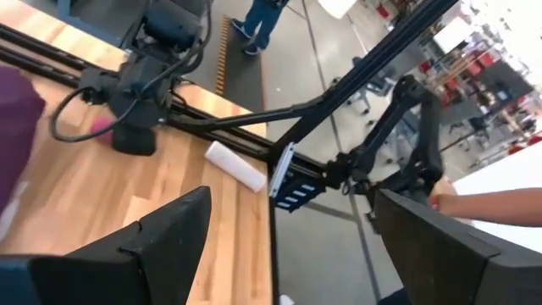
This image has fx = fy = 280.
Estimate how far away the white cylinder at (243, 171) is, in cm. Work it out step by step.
Physical size ≈ 16.4 cm
Edges: (208, 148), (264, 185)
Apparent size = √((264 - 208)² + (185 - 148)²) = 67 px
Distance from the camera = focal length × physical size / apparent size = 280 × 16.4 / 67 = 68.5 cm
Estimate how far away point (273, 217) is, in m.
0.70
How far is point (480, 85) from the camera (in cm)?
356.2
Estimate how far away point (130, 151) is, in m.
0.42
